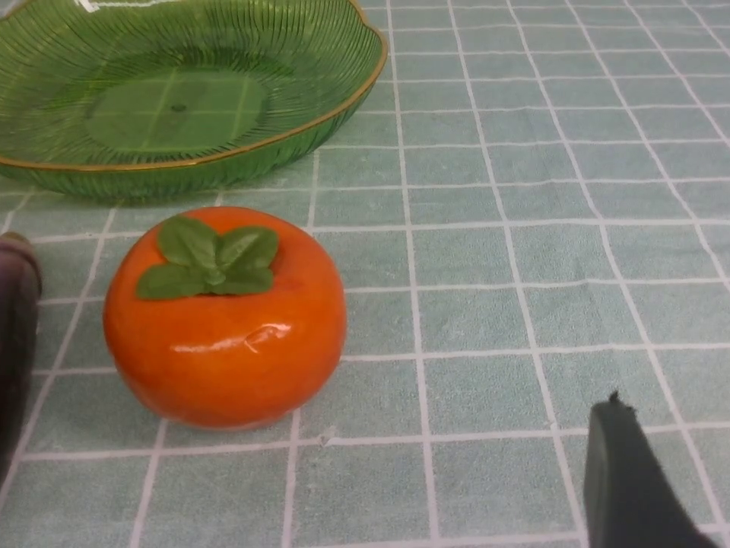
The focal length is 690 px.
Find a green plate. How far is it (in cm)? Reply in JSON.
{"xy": [148, 100], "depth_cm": 43.2}
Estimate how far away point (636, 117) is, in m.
0.423
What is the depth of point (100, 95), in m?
0.434
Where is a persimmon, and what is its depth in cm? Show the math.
Location: (226, 307)
Opposite edges: (103, 317), (346, 317)
Span in pixels = 346 - 103 = 243 px
True span ~ 8.0 cm
Depth = focal length * true span / span in pixels = 690 * 8.0 / 243 = 22.7 cm
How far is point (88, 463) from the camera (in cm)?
24.7
